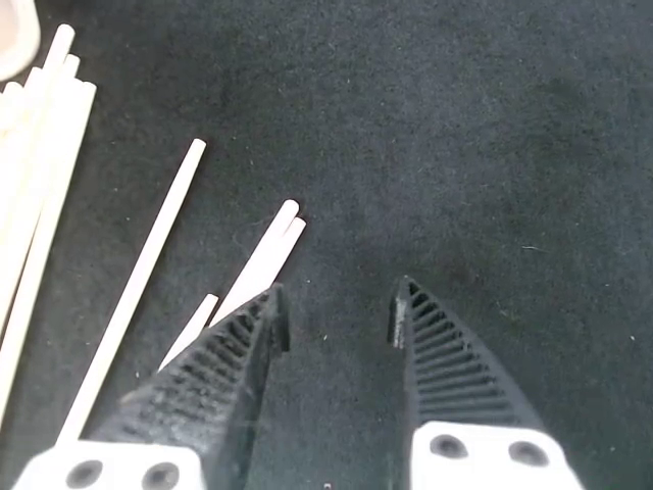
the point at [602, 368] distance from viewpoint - 15.5 centimeters
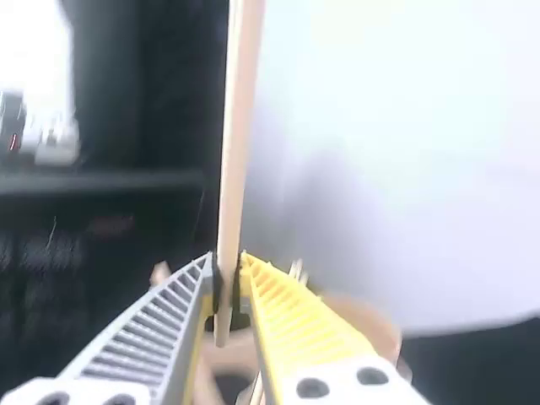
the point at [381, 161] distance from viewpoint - 65.8 centimeters
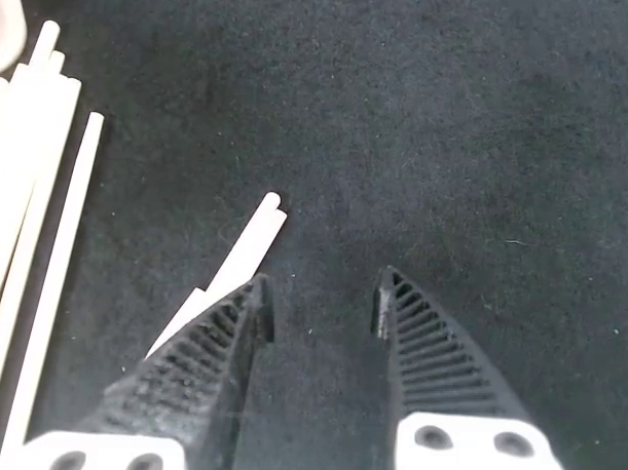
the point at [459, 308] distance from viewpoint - 16.2 centimeters
